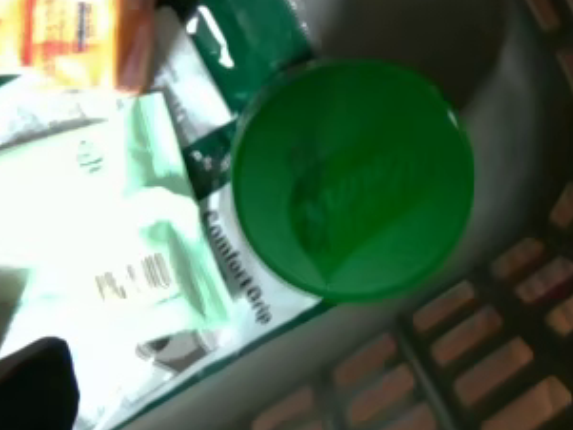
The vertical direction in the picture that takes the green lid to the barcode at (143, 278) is down.
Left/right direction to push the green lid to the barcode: left.
